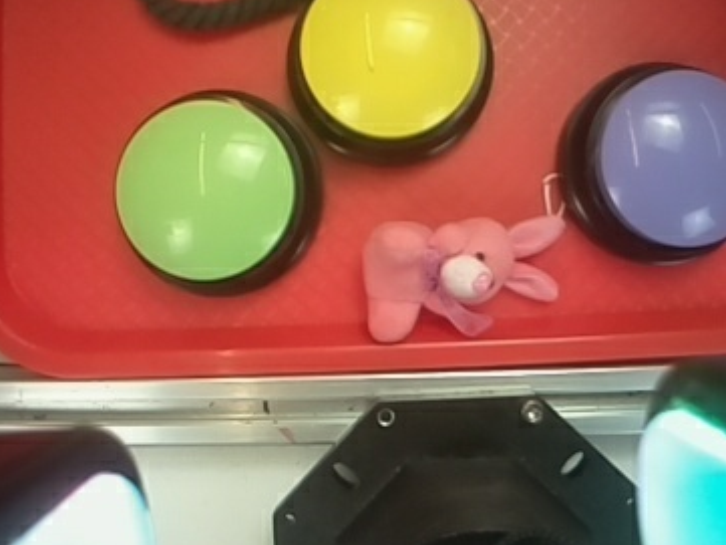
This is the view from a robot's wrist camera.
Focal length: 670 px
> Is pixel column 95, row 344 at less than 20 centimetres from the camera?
No.
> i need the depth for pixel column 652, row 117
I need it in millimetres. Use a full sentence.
The estimated depth of pixel column 652, row 117 from the camera is 252 millimetres.
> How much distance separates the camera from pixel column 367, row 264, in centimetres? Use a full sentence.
Pixel column 367, row 264 lies at roughly 27.0 centimetres from the camera.
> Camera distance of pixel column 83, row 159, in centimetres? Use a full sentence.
The distance from the camera to pixel column 83, row 159 is 29.5 centimetres.
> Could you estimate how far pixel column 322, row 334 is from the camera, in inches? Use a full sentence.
Relative to the camera, pixel column 322, row 334 sits at a depth of 11.3 inches.
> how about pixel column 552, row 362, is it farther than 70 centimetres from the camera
No.
